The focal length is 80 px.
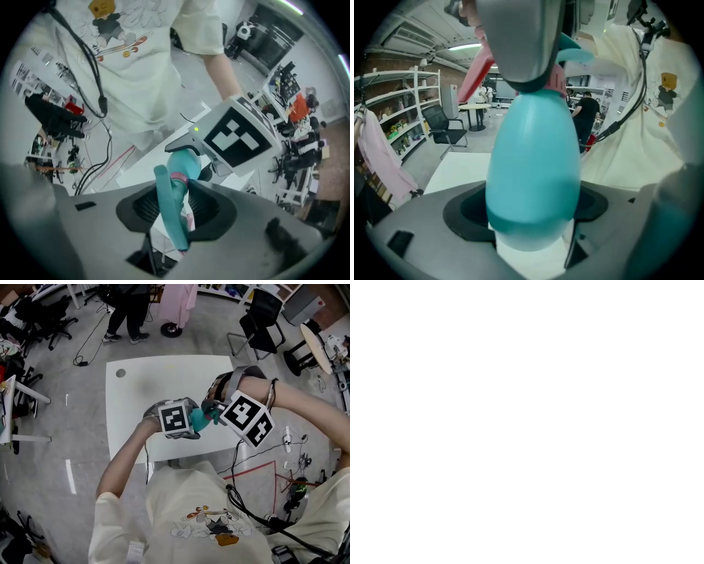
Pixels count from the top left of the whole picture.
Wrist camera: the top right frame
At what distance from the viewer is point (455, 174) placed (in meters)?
0.343

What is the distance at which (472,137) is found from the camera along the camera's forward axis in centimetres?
214.2

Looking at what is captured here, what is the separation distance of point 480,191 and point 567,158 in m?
0.081

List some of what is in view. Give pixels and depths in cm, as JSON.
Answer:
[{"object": "teal spray bottle", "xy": [534, 164], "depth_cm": 5.2}]

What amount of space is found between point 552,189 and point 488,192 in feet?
0.179

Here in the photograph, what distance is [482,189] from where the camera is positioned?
6.7 centimetres

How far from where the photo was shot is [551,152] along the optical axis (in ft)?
0.175

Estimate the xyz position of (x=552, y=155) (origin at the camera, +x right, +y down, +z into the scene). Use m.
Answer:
(0.016, 0.010, 0.053)

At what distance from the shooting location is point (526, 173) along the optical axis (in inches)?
2.00

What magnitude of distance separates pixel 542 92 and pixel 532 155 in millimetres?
50

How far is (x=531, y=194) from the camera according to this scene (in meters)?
0.048

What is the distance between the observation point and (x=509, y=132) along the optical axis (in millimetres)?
61

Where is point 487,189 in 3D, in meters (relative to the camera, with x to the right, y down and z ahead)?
(-0.036, 0.044, 0.064)

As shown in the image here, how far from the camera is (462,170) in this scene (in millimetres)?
377

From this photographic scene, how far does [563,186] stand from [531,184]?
0.075 feet
